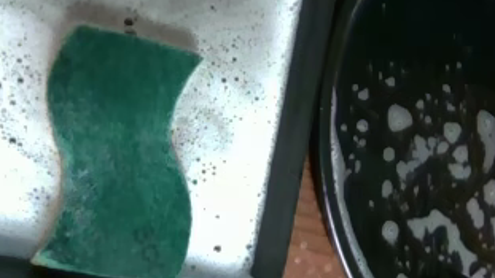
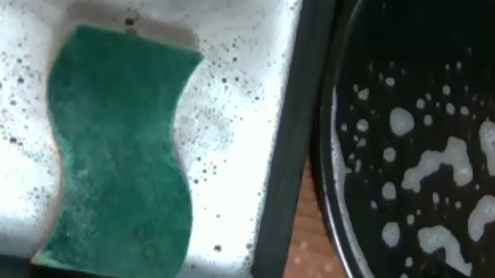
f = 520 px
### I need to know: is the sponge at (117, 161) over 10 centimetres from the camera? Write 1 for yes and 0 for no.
1

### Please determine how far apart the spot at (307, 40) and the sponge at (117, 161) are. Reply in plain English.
I'd say 12.7 centimetres.

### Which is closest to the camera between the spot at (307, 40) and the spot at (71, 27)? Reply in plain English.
Closer: the spot at (71, 27)

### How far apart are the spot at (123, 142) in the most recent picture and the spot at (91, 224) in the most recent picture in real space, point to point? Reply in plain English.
Best guess: 4.0 centimetres.

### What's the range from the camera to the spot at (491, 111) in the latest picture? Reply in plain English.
Close to 34.6 centimetres.

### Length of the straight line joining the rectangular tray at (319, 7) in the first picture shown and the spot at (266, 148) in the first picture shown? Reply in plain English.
About 8.6 centimetres apart.

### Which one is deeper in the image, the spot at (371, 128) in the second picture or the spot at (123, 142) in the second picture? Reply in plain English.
The spot at (371, 128) in the second picture, it's more distant.

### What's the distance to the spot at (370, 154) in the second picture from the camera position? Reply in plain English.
Close to 31.3 centimetres.

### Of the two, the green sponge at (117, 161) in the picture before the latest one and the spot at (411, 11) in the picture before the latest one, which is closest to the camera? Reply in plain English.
The green sponge at (117, 161) in the picture before the latest one is nearer the lens.

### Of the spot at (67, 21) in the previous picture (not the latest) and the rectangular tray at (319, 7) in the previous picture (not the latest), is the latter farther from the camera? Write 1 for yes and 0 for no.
1

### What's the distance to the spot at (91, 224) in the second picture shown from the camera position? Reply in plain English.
Roughly 23.4 centimetres from the viewpoint.

